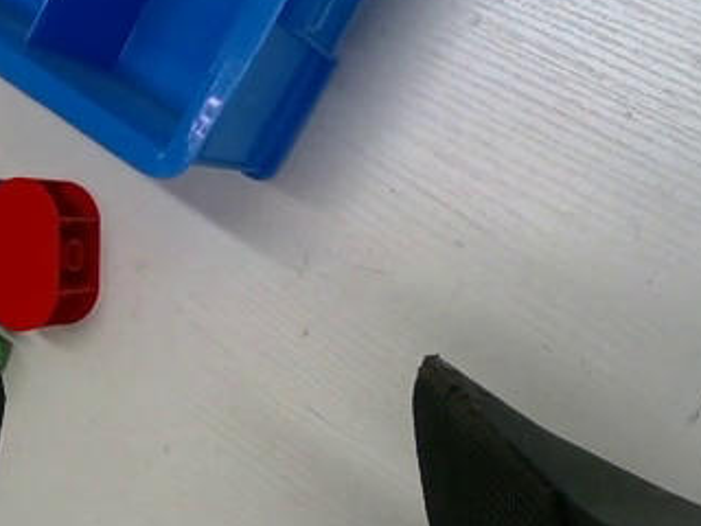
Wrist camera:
- Would the spot at pixel column 163, row 283 be more than 20 inches from the camera in this shot? Reply YES or NO.
= NO.
- What's the distance from my viewpoint to the spot at pixel column 439, row 117 in inches? No need to be exact. Just the number.
= 13
- what is distance of the spot at pixel column 518, row 215 to the camera
Report lengths in inches. No need to be exact. Just the number.
= 12
- is the spot at pixel column 502, row 332 further away than 5.6 inches from cam
Reply YES or NO.
= YES.
- Let me check the distance from the spot at pixel column 439, row 117 to the spot at pixel column 154, row 226. Report lengths in inches. No need to be exact. Just the number.
= 5
- What depth does the camera see the spot at pixel column 612, row 213 at in inches? No need to be exact. Just the number.
= 12
- what depth is the spot at pixel column 154, row 226 at
Report lengths in inches. No need to be exact. Just the number.
= 14
